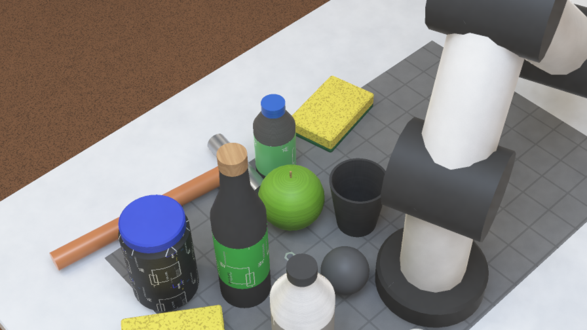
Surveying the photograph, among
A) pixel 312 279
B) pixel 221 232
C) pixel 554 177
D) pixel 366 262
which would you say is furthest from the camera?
pixel 554 177

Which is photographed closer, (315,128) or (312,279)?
(312,279)

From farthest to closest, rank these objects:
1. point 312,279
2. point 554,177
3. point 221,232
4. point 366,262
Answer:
point 554,177, point 366,262, point 221,232, point 312,279

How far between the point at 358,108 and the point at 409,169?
346mm

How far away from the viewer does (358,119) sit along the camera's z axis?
116.6 centimetres

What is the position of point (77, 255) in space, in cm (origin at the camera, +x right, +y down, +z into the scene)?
(-25.8, 10.8, 100.9)

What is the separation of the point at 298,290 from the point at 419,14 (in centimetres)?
66.3

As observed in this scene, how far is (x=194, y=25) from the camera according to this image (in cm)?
278.4

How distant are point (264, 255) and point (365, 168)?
18.5 cm

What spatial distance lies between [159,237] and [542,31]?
17.14 inches

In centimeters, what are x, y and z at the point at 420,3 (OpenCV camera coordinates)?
(20.4, -25.9, 135.3)

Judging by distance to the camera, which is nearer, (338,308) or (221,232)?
(221,232)

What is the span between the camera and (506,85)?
77.3 centimetres

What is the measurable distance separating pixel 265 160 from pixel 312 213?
0.343 feet

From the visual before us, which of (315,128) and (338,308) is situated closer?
(338,308)

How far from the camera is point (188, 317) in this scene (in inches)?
36.54

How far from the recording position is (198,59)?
266.8 cm

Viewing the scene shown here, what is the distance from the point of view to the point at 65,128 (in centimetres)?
247.4

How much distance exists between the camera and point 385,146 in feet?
3.753

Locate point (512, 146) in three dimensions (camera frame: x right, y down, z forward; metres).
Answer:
(0.296, -0.025, 1.140)

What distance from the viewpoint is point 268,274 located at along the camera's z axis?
964mm

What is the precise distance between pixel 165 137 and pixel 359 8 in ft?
1.304

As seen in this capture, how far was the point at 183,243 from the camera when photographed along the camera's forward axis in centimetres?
90.6
